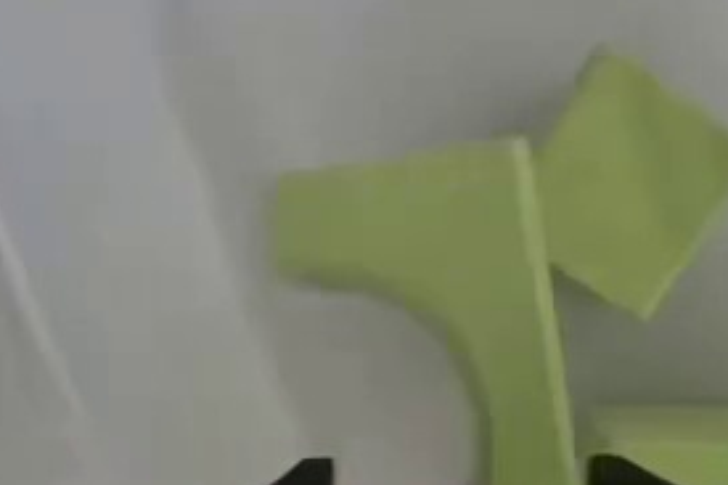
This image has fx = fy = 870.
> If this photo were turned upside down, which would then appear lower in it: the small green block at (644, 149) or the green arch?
The small green block.
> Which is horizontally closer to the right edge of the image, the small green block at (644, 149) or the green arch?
The small green block.
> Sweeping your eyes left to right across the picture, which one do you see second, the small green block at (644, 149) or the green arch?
The small green block.
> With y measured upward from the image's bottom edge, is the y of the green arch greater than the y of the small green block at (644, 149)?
No.
